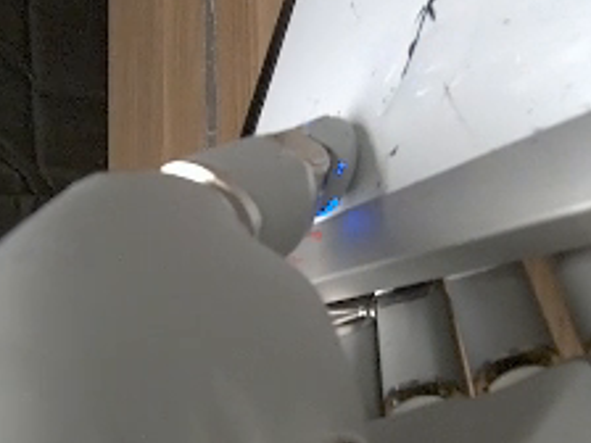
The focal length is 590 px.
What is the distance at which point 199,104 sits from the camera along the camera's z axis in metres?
0.49

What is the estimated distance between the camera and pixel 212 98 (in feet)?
1.54

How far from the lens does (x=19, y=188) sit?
634mm

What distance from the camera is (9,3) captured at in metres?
0.66

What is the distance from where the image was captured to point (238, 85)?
43.3 centimetres

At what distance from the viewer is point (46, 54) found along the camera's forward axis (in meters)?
0.67

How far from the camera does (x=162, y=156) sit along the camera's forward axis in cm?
55.6
